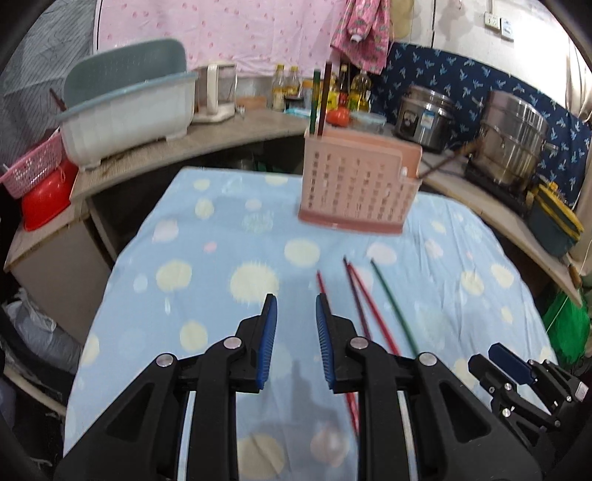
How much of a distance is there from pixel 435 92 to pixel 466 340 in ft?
2.91

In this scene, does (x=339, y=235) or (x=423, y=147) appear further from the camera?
(x=423, y=147)

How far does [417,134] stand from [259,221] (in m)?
0.78

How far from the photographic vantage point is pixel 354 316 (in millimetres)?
249

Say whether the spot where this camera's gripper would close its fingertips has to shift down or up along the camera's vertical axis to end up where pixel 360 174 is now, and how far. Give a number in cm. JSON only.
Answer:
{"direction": "up", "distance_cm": 12.8}

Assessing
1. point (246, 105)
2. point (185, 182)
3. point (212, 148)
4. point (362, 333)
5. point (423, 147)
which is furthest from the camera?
point (246, 105)

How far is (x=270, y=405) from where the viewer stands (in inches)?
6.59

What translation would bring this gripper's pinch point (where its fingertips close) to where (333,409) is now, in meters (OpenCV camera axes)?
(0.035, 0.122, 0.037)

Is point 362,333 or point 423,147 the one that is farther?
point 423,147

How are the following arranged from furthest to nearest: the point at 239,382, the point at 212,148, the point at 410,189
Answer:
the point at 212,148
the point at 410,189
the point at 239,382

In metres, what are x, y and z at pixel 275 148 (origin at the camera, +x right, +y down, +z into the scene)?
(-0.082, -0.373, 0.874)

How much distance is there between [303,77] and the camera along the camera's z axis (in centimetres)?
96.6

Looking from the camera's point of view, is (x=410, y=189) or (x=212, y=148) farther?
(x=212, y=148)

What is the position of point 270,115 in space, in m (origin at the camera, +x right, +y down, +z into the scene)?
(-0.100, -0.487, 0.790)

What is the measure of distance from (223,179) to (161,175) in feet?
0.72

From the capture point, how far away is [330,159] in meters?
0.30

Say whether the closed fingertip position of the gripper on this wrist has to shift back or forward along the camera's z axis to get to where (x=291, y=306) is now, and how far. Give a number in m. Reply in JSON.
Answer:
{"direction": "forward", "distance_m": 0.124}

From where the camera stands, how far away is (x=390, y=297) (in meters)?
0.27

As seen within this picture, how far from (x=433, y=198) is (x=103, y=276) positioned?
92.3 cm

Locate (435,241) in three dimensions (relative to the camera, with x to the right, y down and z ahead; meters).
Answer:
(0.257, 0.002, 0.363)

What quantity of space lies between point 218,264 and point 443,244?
384 mm

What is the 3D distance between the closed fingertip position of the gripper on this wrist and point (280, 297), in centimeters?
13.8

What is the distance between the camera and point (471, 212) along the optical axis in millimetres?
444

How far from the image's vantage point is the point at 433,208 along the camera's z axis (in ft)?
1.44

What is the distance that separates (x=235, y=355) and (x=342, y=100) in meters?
1.17

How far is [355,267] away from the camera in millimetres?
308

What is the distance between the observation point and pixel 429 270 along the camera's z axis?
0.31 m
